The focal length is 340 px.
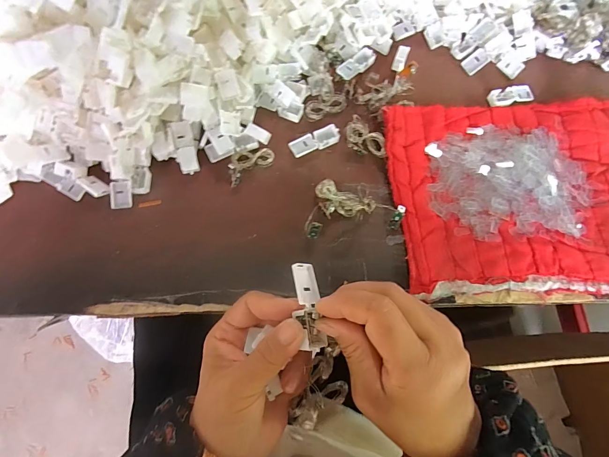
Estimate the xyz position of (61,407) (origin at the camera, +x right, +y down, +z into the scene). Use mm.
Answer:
(-669, 493, 926)

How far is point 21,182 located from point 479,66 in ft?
1.734

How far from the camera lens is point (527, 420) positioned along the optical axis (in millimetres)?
212

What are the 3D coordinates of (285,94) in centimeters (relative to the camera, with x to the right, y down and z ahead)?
(-2.1, -15.1, 38.0)

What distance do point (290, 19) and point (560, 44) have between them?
1.104 ft

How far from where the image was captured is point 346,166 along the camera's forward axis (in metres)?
0.374

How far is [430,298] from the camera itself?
0.329 m

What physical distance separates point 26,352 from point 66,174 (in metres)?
0.932

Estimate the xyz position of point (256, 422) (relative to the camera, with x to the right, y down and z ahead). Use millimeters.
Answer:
(-31, 126, 219)

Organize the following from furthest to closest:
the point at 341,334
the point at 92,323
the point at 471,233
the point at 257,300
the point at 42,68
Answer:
1. the point at 92,323
2. the point at 471,233
3. the point at 42,68
4. the point at 257,300
5. the point at 341,334

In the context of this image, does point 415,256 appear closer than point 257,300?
No

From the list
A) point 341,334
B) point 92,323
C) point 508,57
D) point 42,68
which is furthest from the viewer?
point 92,323

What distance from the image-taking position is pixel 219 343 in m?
0.238

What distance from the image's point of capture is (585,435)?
83.6 cm

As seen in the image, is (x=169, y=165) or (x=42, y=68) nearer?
(x=42, y=68)

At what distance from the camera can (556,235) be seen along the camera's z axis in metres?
0.353

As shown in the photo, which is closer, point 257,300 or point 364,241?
point 257,300

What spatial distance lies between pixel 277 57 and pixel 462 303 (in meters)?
0.332

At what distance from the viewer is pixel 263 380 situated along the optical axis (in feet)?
0.692

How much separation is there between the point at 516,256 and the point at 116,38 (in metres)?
0.427

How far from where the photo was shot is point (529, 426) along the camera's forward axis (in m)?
0.209

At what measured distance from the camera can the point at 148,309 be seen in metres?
0.322

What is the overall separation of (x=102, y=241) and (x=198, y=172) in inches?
4.67
